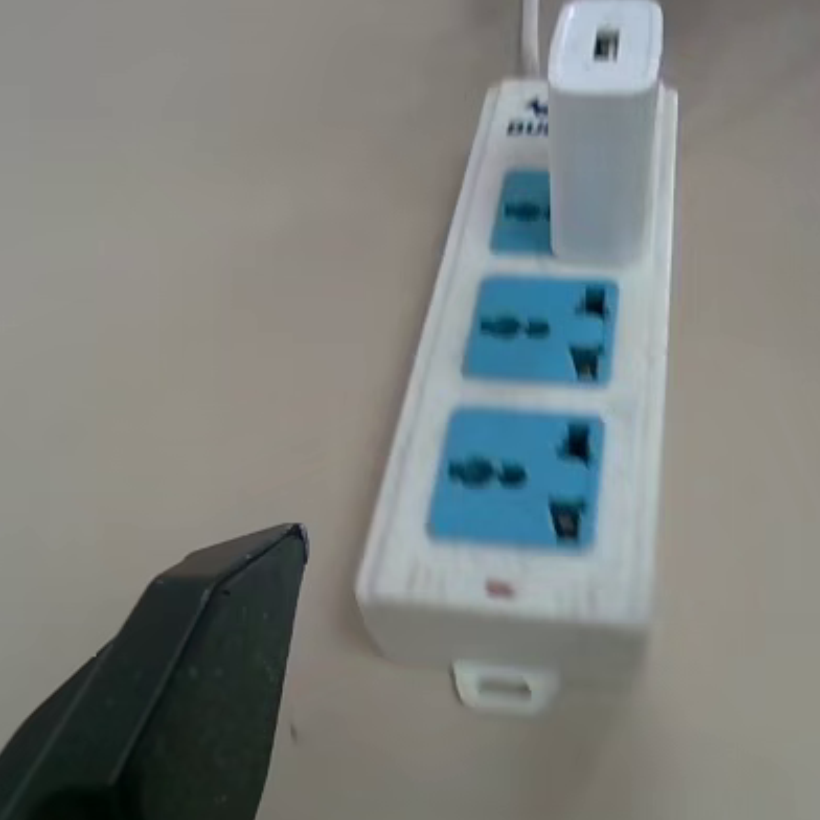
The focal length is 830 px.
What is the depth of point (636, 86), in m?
0.17
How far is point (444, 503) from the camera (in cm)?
17.1
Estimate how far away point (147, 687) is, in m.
0.07
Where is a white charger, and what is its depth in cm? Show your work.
Pixel: (607, 44)
Edges: (551, 129), (655, 129)
Size in pixels = 655 − 551 = 104 px
Actual size ≈ 2.2 cm
Distance from the camera = focal length × actual size ÷ size in pixels = 830 × 2.2 ÷ 104 = 17.6 cm
